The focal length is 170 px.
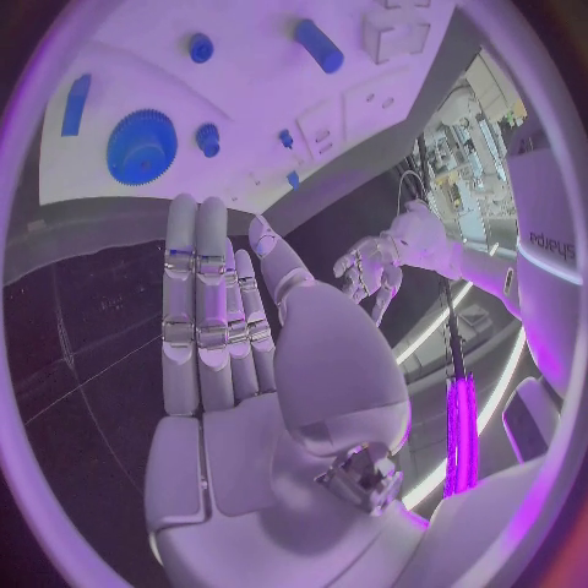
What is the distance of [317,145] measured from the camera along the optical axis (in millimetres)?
221

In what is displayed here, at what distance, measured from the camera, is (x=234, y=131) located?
138 millimetres

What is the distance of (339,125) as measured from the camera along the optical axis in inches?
7.70

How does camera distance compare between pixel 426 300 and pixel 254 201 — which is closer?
pixel 254 201

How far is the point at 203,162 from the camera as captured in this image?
15.1cm

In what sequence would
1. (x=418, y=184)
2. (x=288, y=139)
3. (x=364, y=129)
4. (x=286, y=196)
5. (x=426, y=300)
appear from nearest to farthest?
(x=288, y=139) → (x=364, y=129) → (x=286, y=196) → (x=418, y=184) → (x=426, y=300)

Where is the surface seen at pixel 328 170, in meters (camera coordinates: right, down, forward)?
(0.098, -0.239, 0.353)

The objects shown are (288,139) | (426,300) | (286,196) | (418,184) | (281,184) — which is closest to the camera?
(288,139)

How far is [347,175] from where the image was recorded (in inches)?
17.24

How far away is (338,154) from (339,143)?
0.141 ft

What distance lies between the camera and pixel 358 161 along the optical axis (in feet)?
1.185

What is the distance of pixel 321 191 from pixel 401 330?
1.233m

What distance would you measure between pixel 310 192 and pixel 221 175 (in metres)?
0.310

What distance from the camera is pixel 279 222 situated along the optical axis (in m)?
0.556

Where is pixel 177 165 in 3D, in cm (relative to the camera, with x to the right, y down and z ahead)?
(-11.7, -10.7, 13.0)

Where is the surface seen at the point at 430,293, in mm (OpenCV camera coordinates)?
(1293, -3, 1180)

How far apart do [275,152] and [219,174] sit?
0.084 metres

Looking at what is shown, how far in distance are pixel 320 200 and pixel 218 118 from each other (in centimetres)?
49.9

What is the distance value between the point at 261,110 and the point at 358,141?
231mm

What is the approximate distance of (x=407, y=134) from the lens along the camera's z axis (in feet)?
0.953

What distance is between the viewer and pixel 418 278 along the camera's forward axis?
114.0 centimetres

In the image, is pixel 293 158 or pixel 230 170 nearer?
pixel 230 170

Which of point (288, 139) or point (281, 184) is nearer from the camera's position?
point (288, 139)
